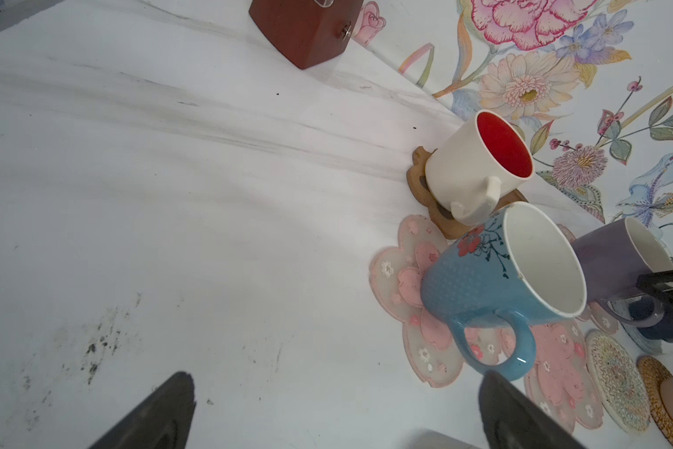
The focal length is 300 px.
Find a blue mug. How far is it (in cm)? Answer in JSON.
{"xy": [506, 277], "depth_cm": 19.4}
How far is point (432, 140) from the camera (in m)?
0.412
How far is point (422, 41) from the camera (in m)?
0.458
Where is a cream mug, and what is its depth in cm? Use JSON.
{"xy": [483, 164], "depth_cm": 28.6}
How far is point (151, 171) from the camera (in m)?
0.219
